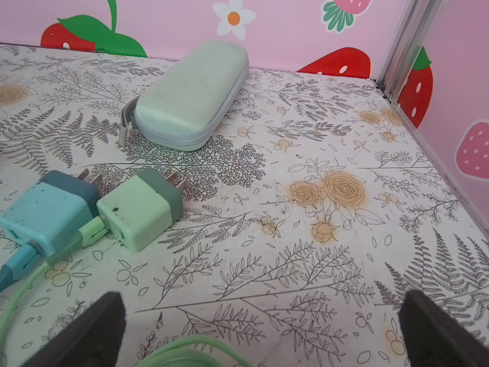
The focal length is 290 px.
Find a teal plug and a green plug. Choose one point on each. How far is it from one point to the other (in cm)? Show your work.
Teal plug: at (48, 211), depth ~ 18.4 cm
Green plug: at (142, 209), depth ~ 19.6 cm
Offset across the image ~ 5.6 cm
Depth offset = 19.6 - 18.4 = 1.2 cm
Distance = sqrt(offset across the image**2 + depth offset**2) = sqrt(5.6**2 + 1.2**2) = 5.7 cm
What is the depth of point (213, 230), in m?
0.223
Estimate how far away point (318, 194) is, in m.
0.265
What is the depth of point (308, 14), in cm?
43.7
